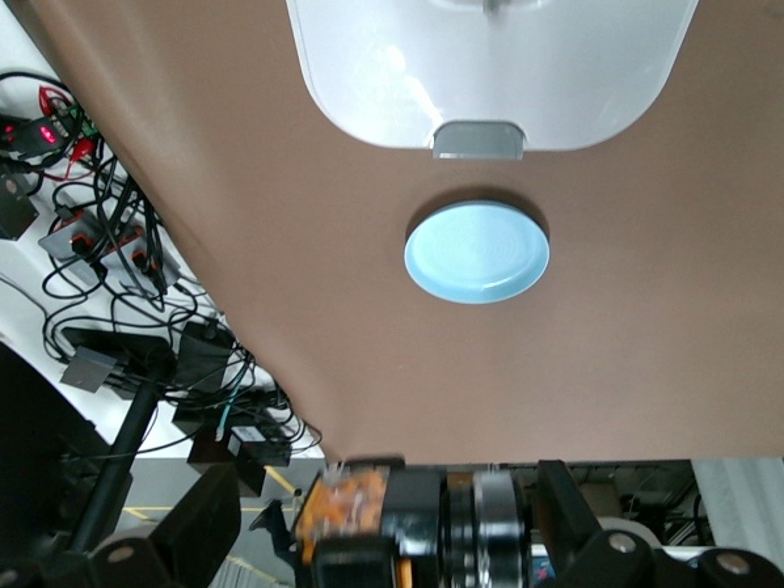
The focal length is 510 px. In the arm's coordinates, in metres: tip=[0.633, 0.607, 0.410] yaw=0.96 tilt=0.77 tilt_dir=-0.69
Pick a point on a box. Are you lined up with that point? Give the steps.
Box: at (395, 76)
Spot straight below the gripper: (429, 71)
Gap right in the image ≈ -0.022 m
Gap up in the image ≈ -0.004 m
Image right, in the arm's axes = (cos(yaw), sin(yaw)) = (cos(0.96), sin(0.96)) = (0.574, 0.819)
Image up, in the arm's axes = (-sin(yaw), cos(yaw)) = (-0.819, 0.574)
Move = gap right * image right + gap up * image up = -0.022 * (0.574, 0.819) + (-0.004) * (-0.819, 0.574) = (-0.009, -0.020) m
Target = tip + move = (0.633, 0.607) + (-0.009, -0.020) = (0.624, 0.587) m
Length of the move = sqrt((-0.009)^2 + (-0.020)^2) = 0.022 m
Lined up (within 0.02 m)? 0.022 >= 0.02, so no
